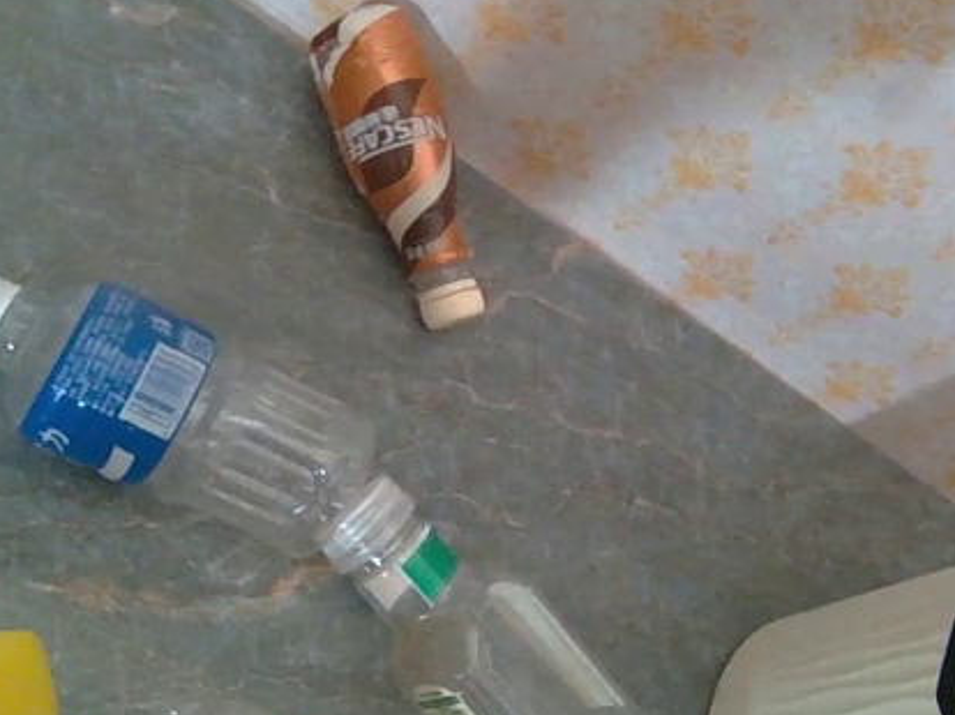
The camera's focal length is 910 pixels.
If the arm was aimed at the blue-labelled bottle at (x=137, y=400) but stopped at the brown bottle at (x=390, y=146), on which side of its target did it miss, left or right?
Right
If a divider were set up midway between the blue-labelled bottle at (x=137, y=400) and the brown bottle at (x=390, y=146), which compartment would the brown bottle at (x=390, y=146) end up in, from the camera's view: right or left?
Right
